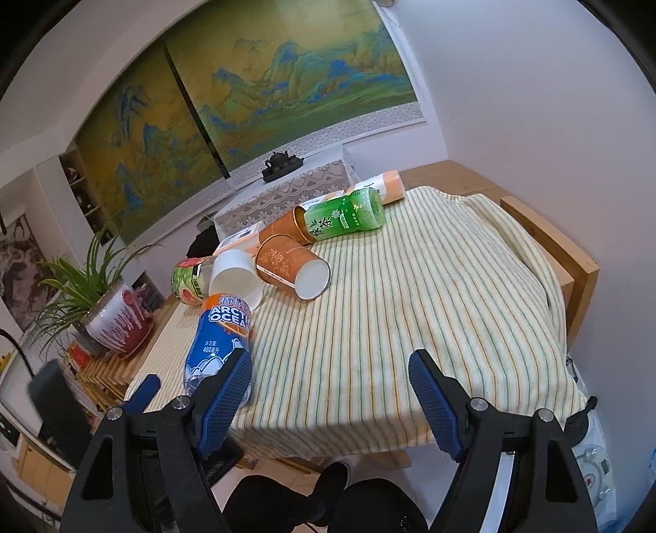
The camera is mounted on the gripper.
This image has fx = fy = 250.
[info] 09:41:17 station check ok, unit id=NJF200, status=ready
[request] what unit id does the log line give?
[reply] NJF200
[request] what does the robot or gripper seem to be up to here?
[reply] it looks like it's about to pick up or tidy the cups and drink containers on the cloth.
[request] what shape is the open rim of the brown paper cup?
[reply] round
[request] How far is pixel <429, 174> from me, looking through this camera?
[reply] 55 in
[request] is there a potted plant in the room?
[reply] yes, there is
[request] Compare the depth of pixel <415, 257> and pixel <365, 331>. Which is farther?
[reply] Pixel <415, 257>
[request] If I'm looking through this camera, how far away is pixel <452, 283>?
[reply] 9 in
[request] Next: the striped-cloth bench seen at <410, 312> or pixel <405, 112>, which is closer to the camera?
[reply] The striped-cloth bench seen at <410, 312>
